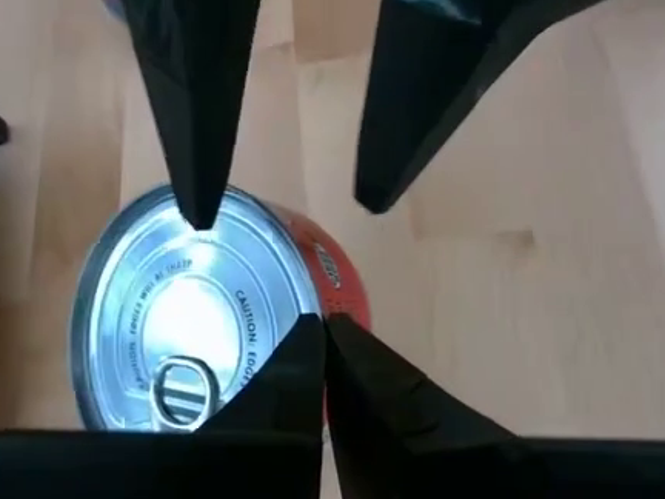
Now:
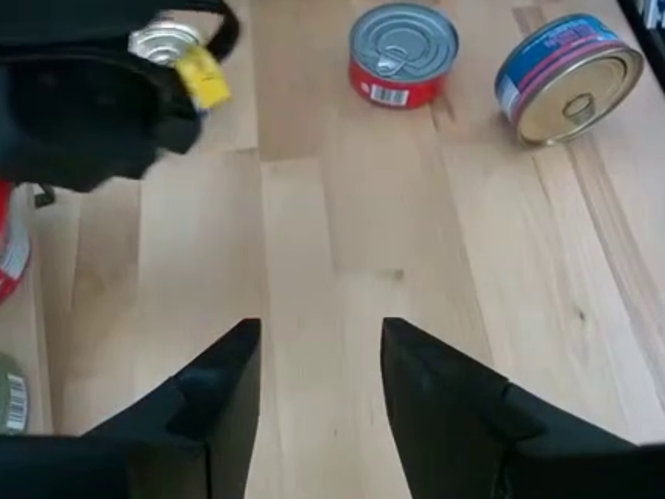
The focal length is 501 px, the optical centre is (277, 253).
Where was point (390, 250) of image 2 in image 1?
[510, 194]
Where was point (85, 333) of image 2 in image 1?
[45, 330]
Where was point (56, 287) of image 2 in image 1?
[8, 262]
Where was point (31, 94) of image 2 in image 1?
moved
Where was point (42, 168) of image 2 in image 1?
moved
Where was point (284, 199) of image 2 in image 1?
[333, 119]
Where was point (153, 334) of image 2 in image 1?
hidden
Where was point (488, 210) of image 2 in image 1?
out of view
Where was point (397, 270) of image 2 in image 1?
[523, 231]
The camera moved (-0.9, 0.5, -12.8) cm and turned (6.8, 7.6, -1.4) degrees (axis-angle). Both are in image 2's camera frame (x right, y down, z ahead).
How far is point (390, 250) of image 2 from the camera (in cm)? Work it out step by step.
Same point in image 1: (510, 194)
Lens distortion: small
Without the rotation = (510, 194) rotated by (-6.8, -7.6, 1.4) degrees = (433, 260)
Disparity in x = 433 - 390 = 43 px
Pixels from centre = 433 - 277 = 156 px
Depth = (focal length · move right - pixels from centre · move ahead) / disparity = (501 · (-0.9) - 156 · (-12.8)) / 43 = (-450.9 - (-1996.8)) / 43 = 1545.9 / 43 = 36.0 cm
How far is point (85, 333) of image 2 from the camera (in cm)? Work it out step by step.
Same point in image 1: (45, 330)
Lens distortion: small
Without the rotation = (45, 330) rotated by (-6.8, -7.6, 1.4) degrees = (-52, 394)
Disparity in x = -52 - 85 = -137 px
Pixels from centre = -52 - 277 = -329 px
Depth = (focal length · move right - pixels from centre · move ahead) / disparity = (501 · (-0.9) - (-329) · (-12.8)) / (-137) = (-450.9 - 4211.2) / (-137) = -4662.1 / (-137) = 34.0 cm
